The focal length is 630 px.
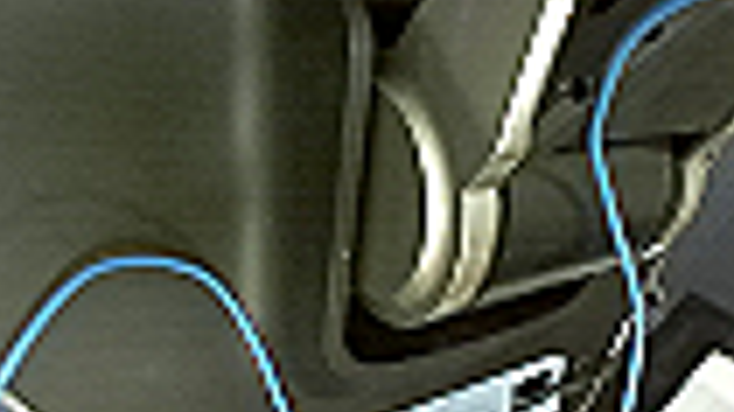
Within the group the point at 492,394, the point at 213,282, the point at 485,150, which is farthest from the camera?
the point at 492,394

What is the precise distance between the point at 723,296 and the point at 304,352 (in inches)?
56.94

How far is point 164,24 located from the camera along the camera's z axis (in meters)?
0.258

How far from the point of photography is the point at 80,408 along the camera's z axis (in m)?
0.277

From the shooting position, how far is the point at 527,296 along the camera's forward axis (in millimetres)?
408

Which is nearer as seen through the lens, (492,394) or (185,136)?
(185,136)

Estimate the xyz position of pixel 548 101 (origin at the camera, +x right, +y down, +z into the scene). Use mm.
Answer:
(64, -37, 217)

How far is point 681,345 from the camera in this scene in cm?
92.7

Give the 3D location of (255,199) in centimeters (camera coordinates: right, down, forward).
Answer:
(-5.0, -0.3, 29.2)

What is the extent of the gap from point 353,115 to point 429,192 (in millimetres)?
47

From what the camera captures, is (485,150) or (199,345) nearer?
(485,150)

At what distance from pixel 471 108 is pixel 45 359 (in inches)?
7.79

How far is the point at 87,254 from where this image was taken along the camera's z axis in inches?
10.42

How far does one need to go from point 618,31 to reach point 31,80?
0.209 meters

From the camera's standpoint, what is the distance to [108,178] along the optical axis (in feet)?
0.860

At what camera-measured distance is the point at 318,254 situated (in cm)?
29.1

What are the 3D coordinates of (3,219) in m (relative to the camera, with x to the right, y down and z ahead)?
(-0.135, 0.005, 0.247)

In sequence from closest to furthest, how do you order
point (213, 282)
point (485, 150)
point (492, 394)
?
point (485, 150)
point (213, 282)
point (492, 394)

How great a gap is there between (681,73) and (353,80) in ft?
0.419

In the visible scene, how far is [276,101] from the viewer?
0.279m

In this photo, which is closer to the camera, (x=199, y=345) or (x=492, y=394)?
(x=199, y=345)

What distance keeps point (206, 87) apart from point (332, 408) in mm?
188

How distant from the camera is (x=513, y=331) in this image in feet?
1.259
